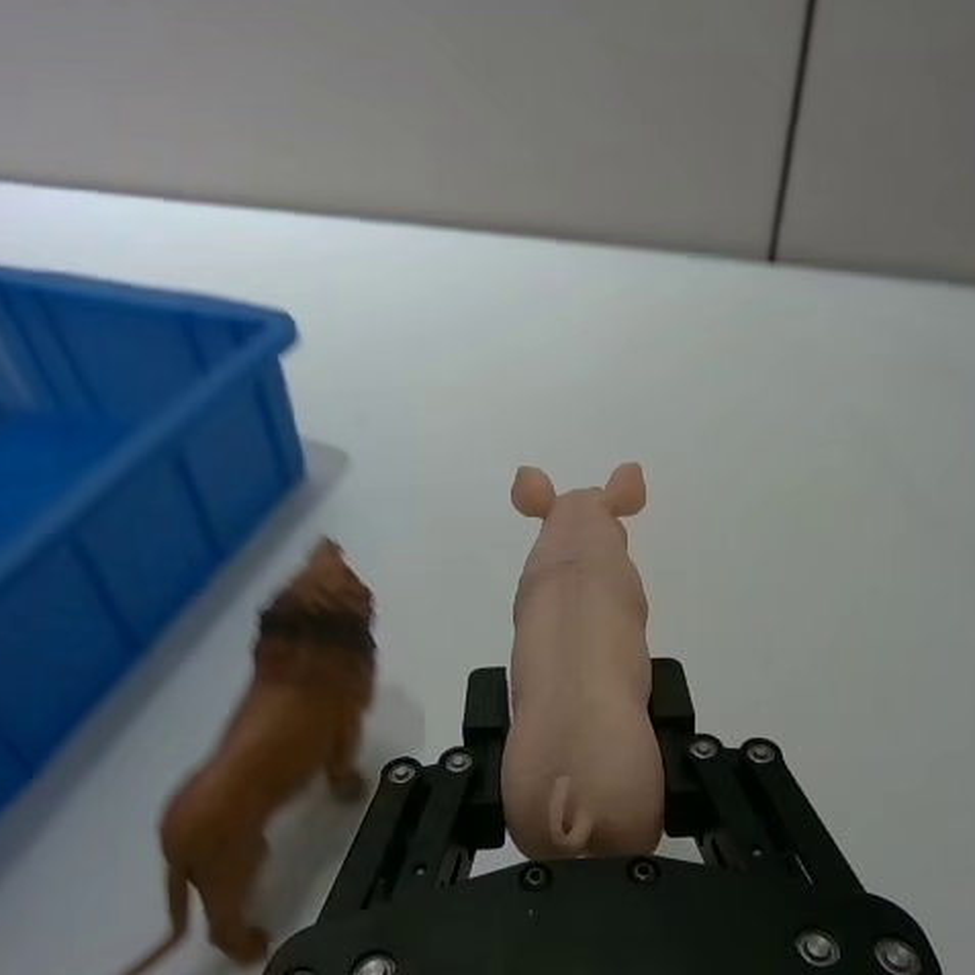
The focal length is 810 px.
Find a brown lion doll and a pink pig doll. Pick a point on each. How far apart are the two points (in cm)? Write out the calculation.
Brown lion doll: pixel (281, 753), depth ≈ 19.8 cm
Pink pig doll: pixel (577, 610), depth ≈ 15.6 cm
Gap in the image plane ≈ 8.3 cm
Depth gap = 19.8 - 15.6 = 4.2 cm
Total distance = √(gap in the image plane² + depth gap²) = √(8.3² + 4.2²) = 9.3 cm
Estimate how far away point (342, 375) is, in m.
0.42
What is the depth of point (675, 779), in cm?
14.2
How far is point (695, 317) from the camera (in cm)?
45.8
